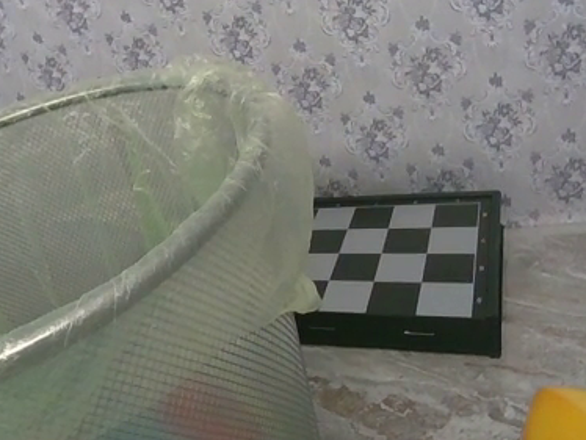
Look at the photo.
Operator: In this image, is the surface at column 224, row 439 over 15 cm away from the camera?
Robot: yep
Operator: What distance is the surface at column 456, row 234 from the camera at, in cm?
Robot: The surface at column 456, row 234 has a depth from the camera of 57.3 cm.
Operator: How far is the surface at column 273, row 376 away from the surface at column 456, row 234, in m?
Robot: Measured in 3D, the distance from the surface at column 273, row 376 to the surface at column 456, row 234 is 0.347 m.
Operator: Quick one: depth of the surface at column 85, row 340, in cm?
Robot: In this image, the depth of the surface at column 85, row 340 is roughly 17.1 cm.
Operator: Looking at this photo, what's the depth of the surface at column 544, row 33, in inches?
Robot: Along the camera's viewing axis, the surface at column 544, row 33 is 21.7 in out.
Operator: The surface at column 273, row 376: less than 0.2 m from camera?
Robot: nope
